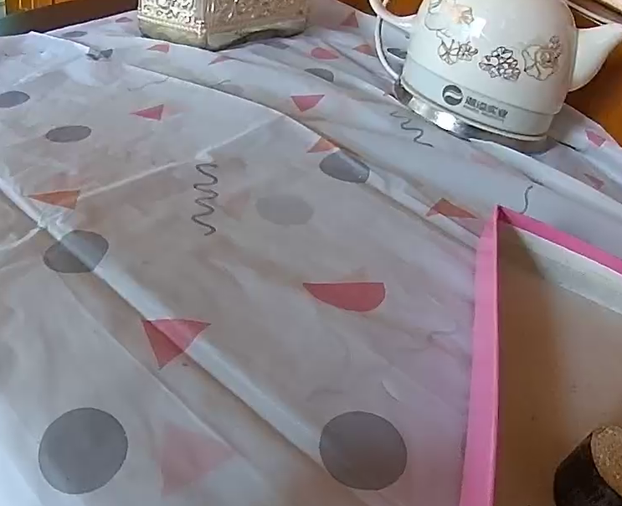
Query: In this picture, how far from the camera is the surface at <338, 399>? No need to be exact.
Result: 18cm.
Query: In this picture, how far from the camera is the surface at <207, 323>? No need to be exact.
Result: 19cm.
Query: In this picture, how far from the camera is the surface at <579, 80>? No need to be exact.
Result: 40cm.
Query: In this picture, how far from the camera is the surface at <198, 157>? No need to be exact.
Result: 30cm.
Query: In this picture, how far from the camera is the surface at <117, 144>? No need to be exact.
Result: 30cm.
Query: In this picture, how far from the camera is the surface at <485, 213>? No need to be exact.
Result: 32cm.
